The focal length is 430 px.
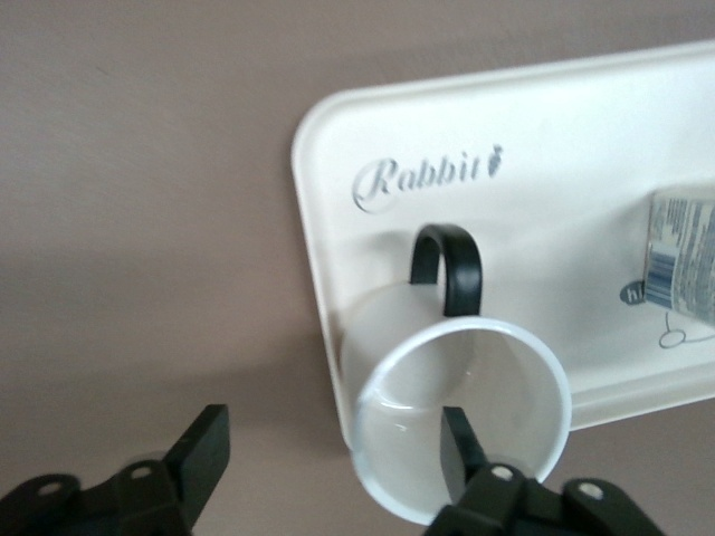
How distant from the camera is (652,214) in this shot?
260 millimetres

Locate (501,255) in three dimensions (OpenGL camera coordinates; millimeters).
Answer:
(83, 10, -255)

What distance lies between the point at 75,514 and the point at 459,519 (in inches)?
3.47

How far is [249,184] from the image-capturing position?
231 millimetres

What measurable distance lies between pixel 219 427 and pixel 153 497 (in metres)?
0.049

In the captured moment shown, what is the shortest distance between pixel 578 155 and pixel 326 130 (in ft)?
0.477

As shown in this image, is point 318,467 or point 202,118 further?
point 318,467

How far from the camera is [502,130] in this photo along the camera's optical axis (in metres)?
0.239

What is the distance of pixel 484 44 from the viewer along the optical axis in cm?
23.1

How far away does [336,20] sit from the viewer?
22.0 centimetres

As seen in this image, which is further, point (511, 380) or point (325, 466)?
point (325, 466)

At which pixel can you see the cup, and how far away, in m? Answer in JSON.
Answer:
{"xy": [469, 380], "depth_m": 0.262}

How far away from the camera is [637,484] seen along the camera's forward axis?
309 millimetres

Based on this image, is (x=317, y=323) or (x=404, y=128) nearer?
(x=404, y=128)

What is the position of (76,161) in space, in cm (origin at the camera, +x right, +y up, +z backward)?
(-14.4, 5.6, -21.7)

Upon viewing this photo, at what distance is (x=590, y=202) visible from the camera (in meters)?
0.256

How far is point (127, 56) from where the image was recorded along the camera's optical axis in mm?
211

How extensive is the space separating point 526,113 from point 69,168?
24.3 centimetres
